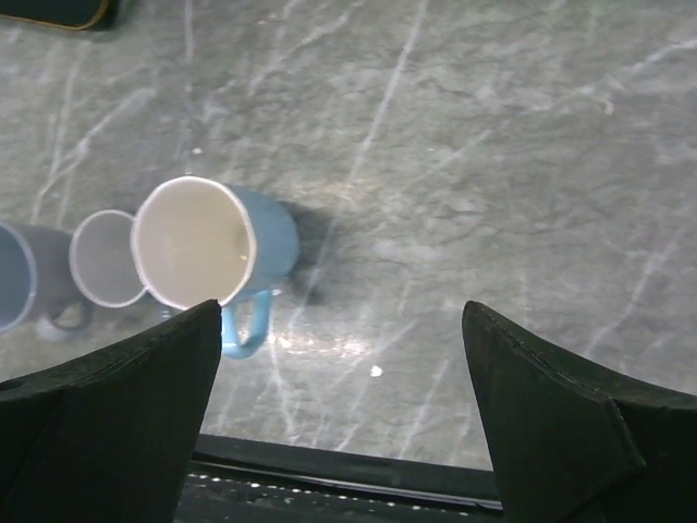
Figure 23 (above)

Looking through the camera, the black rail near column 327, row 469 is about 36.6 cm away.
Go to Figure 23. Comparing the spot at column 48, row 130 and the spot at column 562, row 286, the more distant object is the spot at column 48, row 130.
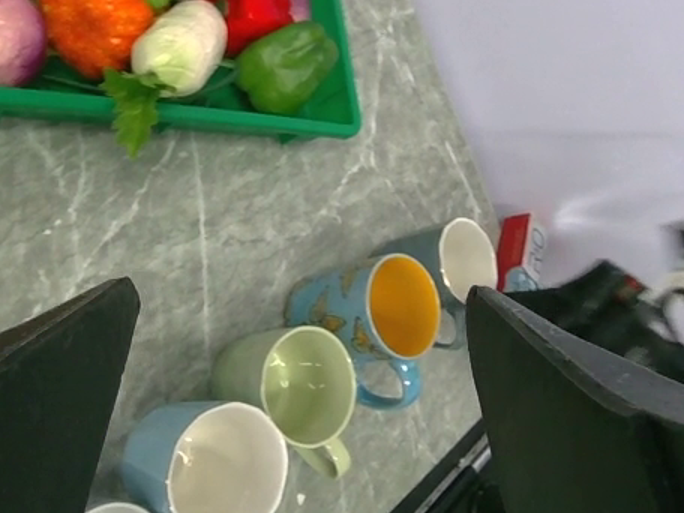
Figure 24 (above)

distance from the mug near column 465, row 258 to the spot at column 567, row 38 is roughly 31.7 cm
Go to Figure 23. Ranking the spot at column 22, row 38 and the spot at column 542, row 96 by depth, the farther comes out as the spot at column 22, row 38.
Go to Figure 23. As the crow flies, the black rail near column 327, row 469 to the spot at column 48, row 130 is 41.0 cm.
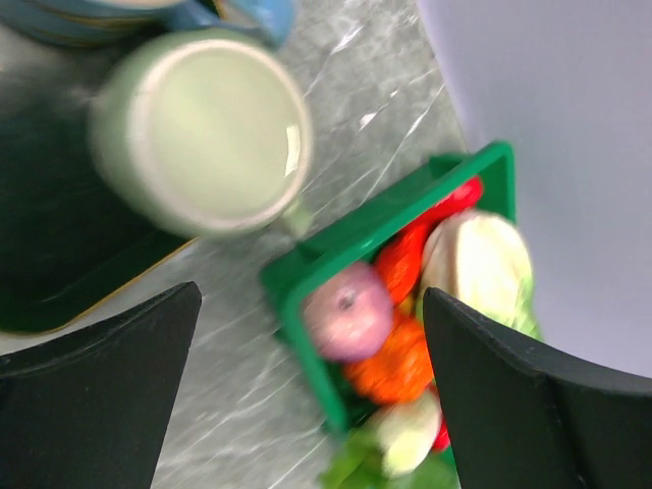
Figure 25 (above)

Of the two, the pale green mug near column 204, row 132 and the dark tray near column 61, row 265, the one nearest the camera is the pale green mug.
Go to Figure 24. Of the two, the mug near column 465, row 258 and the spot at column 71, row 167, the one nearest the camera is the spot at column 71, row 167.
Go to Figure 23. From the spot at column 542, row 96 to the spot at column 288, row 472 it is 37.1 cm.
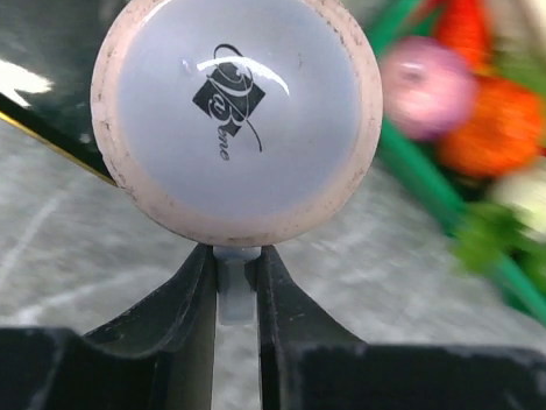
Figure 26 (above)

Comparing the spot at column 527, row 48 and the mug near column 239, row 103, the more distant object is the spot at column 527, row 48.
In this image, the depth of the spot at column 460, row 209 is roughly 33.1 cm.
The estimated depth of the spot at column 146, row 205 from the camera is 10.3 cm.
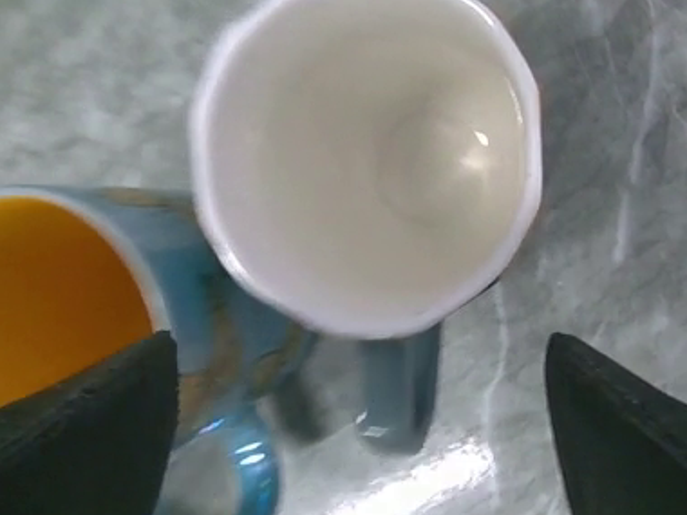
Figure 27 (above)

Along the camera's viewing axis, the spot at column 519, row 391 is 26.5 cm out.
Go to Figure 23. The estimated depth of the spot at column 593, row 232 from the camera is 31.1 cm.
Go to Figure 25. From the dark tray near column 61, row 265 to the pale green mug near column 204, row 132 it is 12.7 cm.
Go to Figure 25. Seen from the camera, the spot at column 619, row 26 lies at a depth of 23.8 cm.
